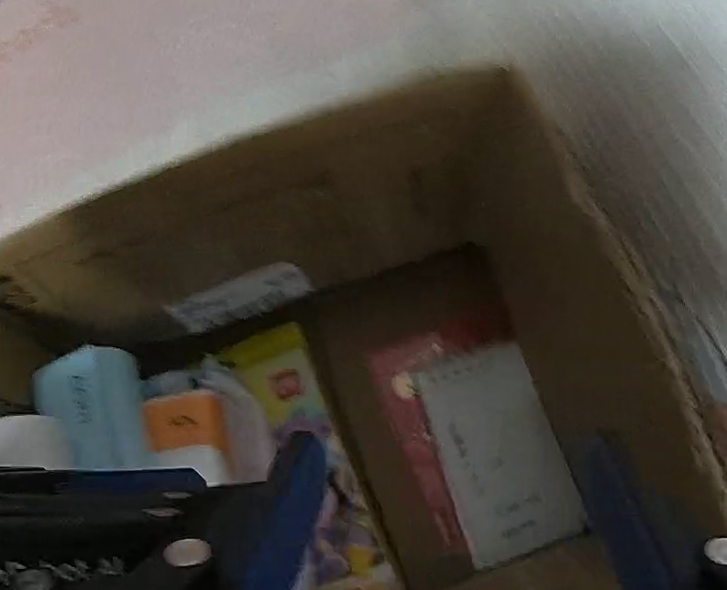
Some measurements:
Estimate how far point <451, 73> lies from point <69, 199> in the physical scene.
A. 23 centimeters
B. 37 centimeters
B.
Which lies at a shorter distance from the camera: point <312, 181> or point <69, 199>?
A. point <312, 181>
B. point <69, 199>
A.
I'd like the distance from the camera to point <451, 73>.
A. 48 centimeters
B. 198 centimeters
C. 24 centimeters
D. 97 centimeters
C.
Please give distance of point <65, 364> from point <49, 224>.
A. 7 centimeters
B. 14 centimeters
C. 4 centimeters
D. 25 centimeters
A.
